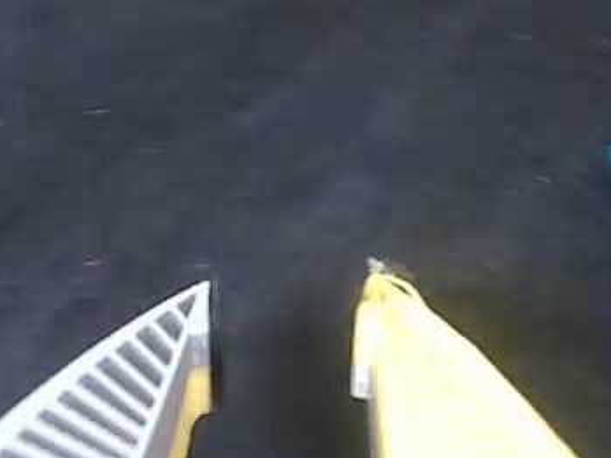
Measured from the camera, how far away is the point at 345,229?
0.157 m

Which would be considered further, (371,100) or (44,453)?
(371,100)

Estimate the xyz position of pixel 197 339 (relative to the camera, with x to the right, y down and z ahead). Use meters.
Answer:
(-0.015, 0.016, 0.114)

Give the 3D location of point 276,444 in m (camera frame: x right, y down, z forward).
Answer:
(-0.006, 0.040, 0.152)

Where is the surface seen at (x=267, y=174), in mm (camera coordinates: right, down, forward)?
(-7, -11, 155)

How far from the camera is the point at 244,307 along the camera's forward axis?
0.499ft

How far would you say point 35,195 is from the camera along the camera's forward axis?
0.483 feet

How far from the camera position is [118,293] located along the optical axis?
14.9cm

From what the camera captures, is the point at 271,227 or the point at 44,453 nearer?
the point at 44,453

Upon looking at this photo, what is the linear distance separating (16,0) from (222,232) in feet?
0.193

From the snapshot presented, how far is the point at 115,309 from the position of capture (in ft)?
0.489

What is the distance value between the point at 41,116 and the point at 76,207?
18mm

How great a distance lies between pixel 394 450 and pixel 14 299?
85mm

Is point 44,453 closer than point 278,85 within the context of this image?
Yes

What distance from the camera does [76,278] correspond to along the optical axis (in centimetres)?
14.8

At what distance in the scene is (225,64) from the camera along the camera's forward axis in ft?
0.499

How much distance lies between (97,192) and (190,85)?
27mm

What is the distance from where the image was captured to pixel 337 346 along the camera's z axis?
15.4 centimetres

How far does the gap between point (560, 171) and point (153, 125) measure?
8.2 centimetres

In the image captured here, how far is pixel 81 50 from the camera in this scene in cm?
14.8

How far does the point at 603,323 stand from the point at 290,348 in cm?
6.3
